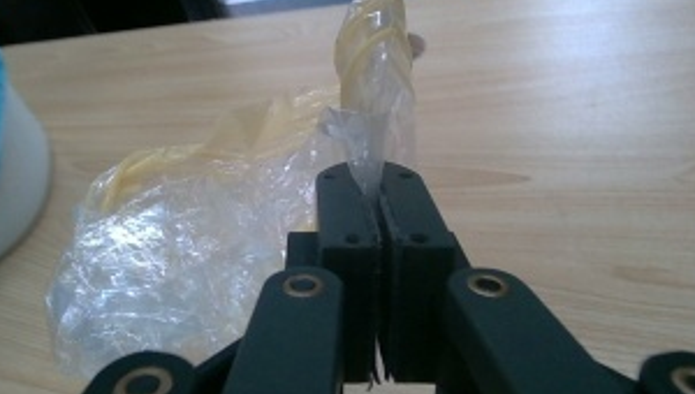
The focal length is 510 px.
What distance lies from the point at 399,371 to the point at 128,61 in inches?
19.34

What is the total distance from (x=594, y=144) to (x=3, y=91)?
0.351 metres

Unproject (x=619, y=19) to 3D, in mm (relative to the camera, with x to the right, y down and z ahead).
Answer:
(181, -118, 338)

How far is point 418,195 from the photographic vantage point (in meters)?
0.094

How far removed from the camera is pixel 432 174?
28.1cm

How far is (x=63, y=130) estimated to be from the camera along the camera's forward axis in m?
0.421

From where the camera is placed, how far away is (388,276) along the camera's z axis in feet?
0.274

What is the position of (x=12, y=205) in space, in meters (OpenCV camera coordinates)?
(-0.220, 0.005, 0.318)

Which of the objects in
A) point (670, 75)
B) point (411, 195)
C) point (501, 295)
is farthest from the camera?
point (670, 75)

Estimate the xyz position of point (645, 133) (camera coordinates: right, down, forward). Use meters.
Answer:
(0.153, -0.033, 0.266)

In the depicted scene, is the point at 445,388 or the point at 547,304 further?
the point at 547,304

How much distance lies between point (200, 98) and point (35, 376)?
0.759 feet

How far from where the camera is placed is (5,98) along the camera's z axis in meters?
0.306

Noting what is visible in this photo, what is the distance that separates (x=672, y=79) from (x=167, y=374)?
318 mm

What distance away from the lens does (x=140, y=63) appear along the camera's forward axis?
1.563ft

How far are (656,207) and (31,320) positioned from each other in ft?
1.069

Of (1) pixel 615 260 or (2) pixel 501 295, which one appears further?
(1) pixel 615 260

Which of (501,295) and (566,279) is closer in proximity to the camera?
(501,295)

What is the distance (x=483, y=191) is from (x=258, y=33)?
0.287 metres

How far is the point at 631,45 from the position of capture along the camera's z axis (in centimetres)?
31.7

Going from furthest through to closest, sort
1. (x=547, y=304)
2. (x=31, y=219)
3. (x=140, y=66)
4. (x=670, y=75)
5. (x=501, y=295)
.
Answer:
(x=140, y=66) > (x=31, y=219) > (x=670, y=75) > (x=547, y=304) > (x=501, y=295)

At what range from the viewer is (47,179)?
1.185 feet

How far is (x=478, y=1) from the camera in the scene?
401 millimetres
